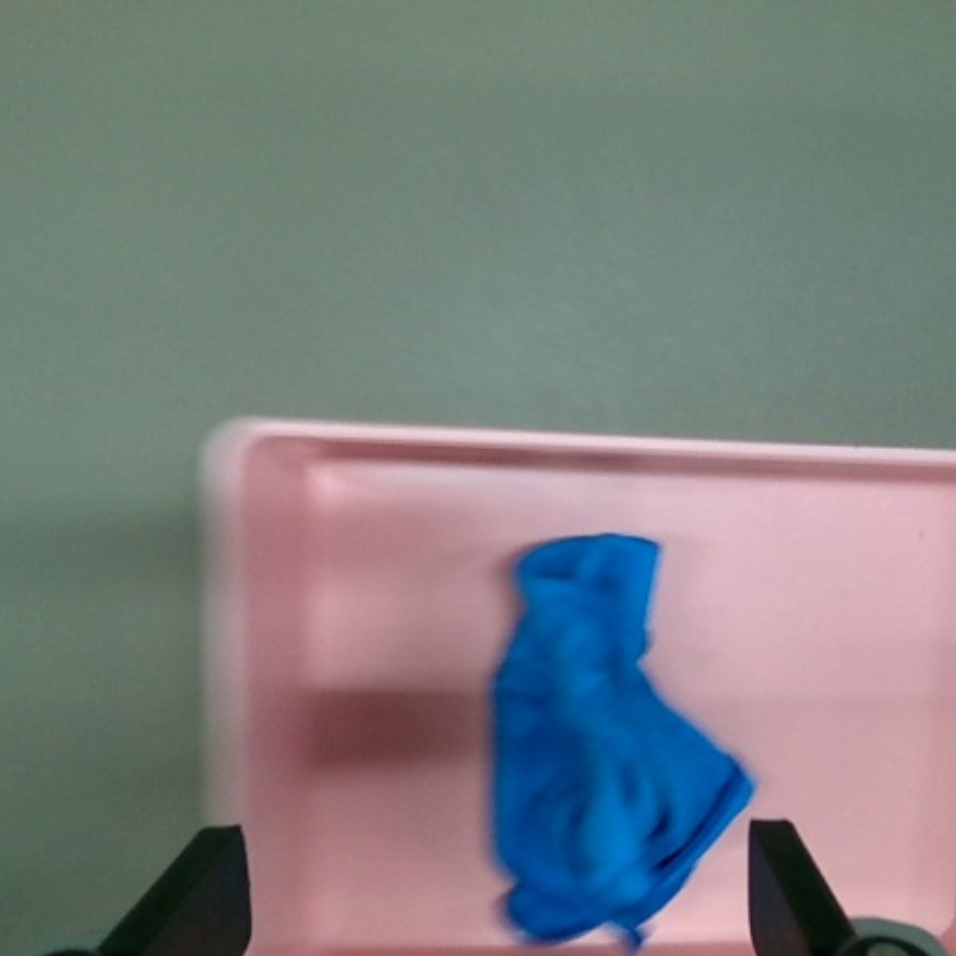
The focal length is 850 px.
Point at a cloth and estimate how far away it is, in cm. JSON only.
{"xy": [615, 793], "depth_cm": 30.8}
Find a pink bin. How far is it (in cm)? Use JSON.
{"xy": [935, 644], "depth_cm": 37.1}
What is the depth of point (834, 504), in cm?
36.0
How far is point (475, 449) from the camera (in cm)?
34.1
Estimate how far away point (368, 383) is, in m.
0.34
